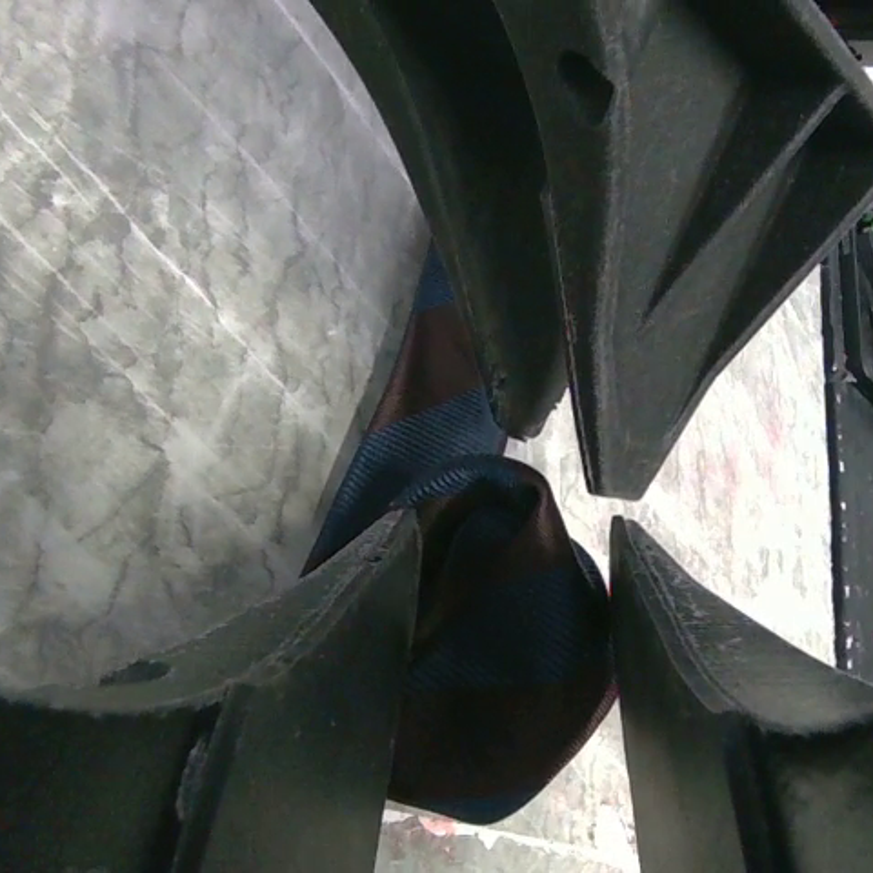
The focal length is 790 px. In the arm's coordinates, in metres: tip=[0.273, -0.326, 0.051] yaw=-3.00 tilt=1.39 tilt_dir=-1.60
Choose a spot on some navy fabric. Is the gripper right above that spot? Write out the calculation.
Navy fabric: at (506, 690)
Going straight down, the gripper lands at: (513, 533)
Offset right in the image: about 0.003 m
Offset up in the image: about -0.028 m
Image right, in the arm's axes = (cos(yaw), sin(yaw)) = (cos(-3.00), sin(-3.00)) = (-0.990, -0.141)
Image up, in the arm's axes = (-sin(yaw), cos(yaw)) = (0.141, -0.990)
Move = offset right * image right + offset up * image up = 0.003 * (-0.990, -0.141) + (-0.028) * (0.141, -0.990) = (-0.007, 0.027) m
Target = tip + move = (0.273, -0.326) + (-0.007, 0.027) = (0.266, -0.299) m
Length of the move = sqrt((-0.007)^2 + 0.027^2) = 0.028 m
Lined up (within 0.02 m)? 0.028 >= 0.02, so no
